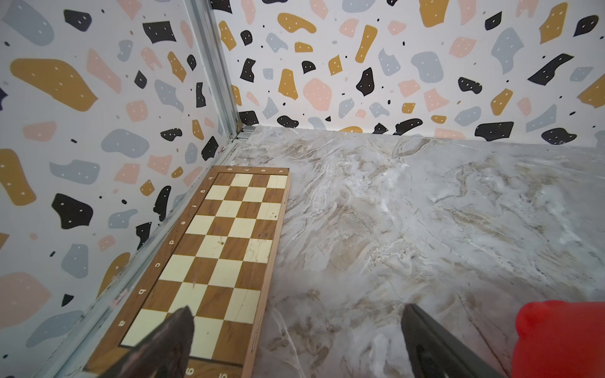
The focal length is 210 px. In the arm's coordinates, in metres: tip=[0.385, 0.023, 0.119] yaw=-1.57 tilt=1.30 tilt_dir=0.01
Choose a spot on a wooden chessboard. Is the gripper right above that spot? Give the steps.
Wooden chessboard: at (209, 272)
Spot straight below the gripper: (306, 374)
Gap right in the picture ≈ -0.091 m
Gap up in the picture ≈ 0.070 m
Picture right, in the arm's axes = (cos(yaw), sin(yaw)) = (cos(-1.57), sin(-1.57)) = (0.001, -1.000)
Picture up, in the arm's axes = (-sin(yaw), cos(yaw)) = (1.000, 0.001)
Move = gap right × picture right + gap up × picture up = -0.091 × (0.001, -1.000) + 0.070 × (1.000, 0.001) = (0.070, 0.091) m
New position = tip + move = (0.385, 0.023) + (0.070, 0.091) = (0.455, 0.114) m
Length of the move = √(0.070² + 0.091²) = 0.115 m
Lined up (within 0.02 m)? 0.115 ≥ 0.02, so no
